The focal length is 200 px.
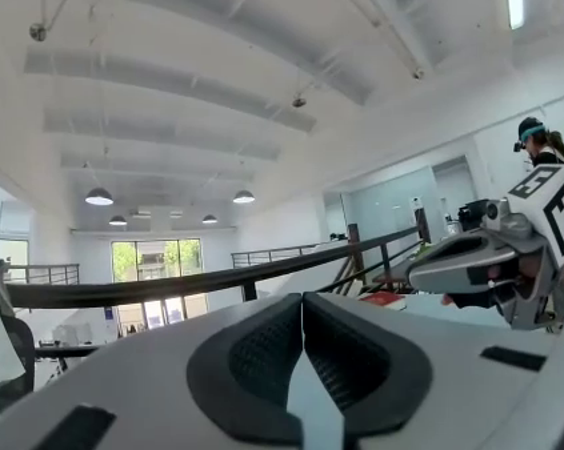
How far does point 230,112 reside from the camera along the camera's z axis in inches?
150.86

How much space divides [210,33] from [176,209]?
5.277m

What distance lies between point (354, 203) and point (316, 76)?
388.8 centimetres

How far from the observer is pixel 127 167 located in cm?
447.1

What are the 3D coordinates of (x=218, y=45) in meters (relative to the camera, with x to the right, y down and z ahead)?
(-1.016, -2.590, 2.225)

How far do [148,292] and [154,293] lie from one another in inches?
0.81

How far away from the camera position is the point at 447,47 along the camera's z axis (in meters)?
1.843

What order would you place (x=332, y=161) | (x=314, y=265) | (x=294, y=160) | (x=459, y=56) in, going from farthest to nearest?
(x=294, y=160), (x=332, y=161), (x=459, y=56), (x=314, y=265)

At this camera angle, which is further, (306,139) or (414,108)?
(306,139)

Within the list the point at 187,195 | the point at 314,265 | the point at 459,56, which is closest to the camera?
the point at 314,265

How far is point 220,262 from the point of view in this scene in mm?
6158

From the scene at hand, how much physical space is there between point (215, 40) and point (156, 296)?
10.693 feet

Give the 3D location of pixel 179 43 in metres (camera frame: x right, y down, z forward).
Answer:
(-1.558, -2.533, 2.042)

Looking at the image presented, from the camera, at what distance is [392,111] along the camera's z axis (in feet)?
10.549

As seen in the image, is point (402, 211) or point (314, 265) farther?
point (402, 211)

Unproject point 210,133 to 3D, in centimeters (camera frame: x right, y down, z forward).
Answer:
(-179.9, -218.7, 448.6)

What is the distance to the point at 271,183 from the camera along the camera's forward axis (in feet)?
19.836

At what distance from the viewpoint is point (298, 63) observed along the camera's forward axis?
98.70 inches

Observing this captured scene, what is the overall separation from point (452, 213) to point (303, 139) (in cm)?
446.4

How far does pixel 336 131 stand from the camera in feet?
14.261

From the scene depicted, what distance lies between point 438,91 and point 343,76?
1787 millimetres

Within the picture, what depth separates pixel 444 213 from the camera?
422.9 centimetres

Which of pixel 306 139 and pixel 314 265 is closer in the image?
pixel 314 265
